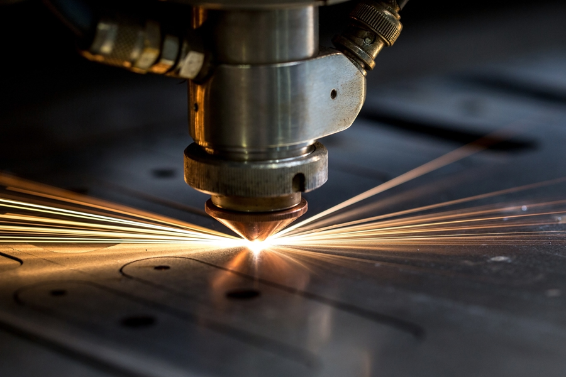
What's the depth of the laser nozzle in this frame? Answer in centimetres. Roughly is fine. Format: JSON
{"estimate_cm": 34}
What's the depth of the knurled metal collar at (256, 173) in this frame? Answer in centimetres. Roughly is fine. Format: JSON
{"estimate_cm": 33}
What's the depth of the drilled hole in metal at (243, 294) in this frame? Answer in centimetres. Roughly is fine. Format: JSON
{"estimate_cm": 33}
